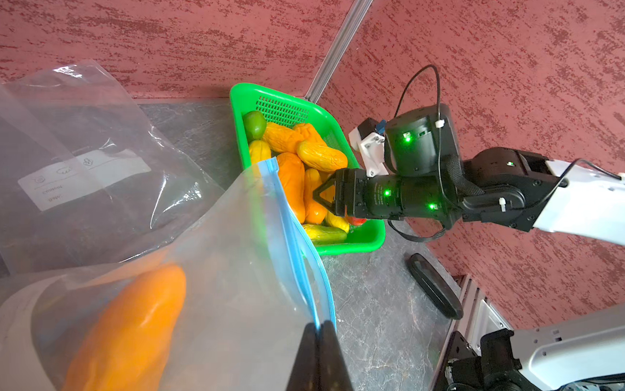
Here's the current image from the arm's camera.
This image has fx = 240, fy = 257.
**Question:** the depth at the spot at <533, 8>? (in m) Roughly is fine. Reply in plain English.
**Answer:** The distance between the lens and the spot at <533, 8> is 0.48 meters.

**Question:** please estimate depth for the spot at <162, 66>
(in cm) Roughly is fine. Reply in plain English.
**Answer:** The spot at <162, 66> has a depth from the camera of 48 centimeters.

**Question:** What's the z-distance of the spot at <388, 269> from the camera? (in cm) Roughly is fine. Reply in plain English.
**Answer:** The camera is separated from the spot at <388, 269> by 55 centimeters.

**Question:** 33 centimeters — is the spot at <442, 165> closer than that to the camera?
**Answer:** Yes

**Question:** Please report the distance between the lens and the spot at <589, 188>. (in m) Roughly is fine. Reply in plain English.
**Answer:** Seen from the camera, the spot at <589, 188> lies at a depth of 0.22 meters.

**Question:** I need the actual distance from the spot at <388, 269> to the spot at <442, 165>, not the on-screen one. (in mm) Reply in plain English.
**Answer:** Taking depth into account, the spot at <388, 269> and the spot at <442, 165> are 350 millimeters apart.

